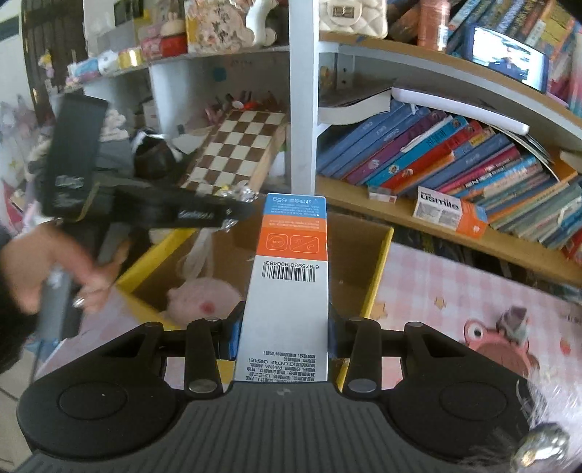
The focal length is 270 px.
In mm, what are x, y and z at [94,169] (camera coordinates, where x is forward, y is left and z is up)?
(127, 109, 43)

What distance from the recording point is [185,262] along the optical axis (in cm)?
32.5

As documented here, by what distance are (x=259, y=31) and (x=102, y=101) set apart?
13.58 inches

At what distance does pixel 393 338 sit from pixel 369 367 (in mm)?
24

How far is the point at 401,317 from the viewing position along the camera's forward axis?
344 mm

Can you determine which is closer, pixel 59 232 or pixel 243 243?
pixel 59 232

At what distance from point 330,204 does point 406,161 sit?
0.175m

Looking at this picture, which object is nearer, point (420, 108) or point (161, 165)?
point (420, 108)

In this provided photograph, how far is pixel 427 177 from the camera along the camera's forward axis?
1.451ft

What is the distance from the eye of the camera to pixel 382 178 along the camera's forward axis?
1.600 ft

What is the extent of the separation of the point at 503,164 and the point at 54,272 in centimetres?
61.3

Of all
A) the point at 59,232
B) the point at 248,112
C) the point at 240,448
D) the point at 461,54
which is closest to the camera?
the point at 240,448

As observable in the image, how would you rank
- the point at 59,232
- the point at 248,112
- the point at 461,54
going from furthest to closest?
1. the point at 248,112
2. the point at 461,54
3. the point at 59,232

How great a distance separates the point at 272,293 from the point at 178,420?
7.5 cm

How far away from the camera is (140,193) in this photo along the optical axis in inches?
5.64

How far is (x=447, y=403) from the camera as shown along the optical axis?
1.71 inches

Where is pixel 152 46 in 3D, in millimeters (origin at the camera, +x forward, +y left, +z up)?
(482, 317, 480)

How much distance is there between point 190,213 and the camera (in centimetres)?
16.8

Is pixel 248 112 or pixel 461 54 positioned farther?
pixel 248 112

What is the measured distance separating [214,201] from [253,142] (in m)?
0.322

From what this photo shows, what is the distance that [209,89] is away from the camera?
2.361 feet

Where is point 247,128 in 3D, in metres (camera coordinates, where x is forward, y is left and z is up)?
(0.492, 0.065, 0.220)

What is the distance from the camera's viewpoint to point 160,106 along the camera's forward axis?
0.588 m
